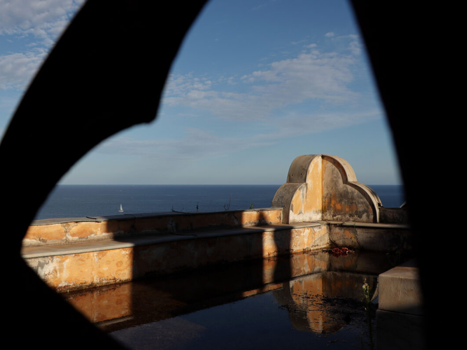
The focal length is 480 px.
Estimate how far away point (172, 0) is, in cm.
219.6
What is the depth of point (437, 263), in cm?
195.6
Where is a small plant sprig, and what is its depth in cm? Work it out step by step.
Position in the image: (366, 295)
Edge pixels: (365, 278), (367, 311)
Size in pixels = sqrt((367 - 365)**2 + (311 - 278)**2) = 33 px
Actual size ~ 31.1 cm
Distance = focal length * actual size / size in pixels = 480 * 31.1 / 33 = 452.4 cm
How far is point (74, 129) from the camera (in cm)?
226.4
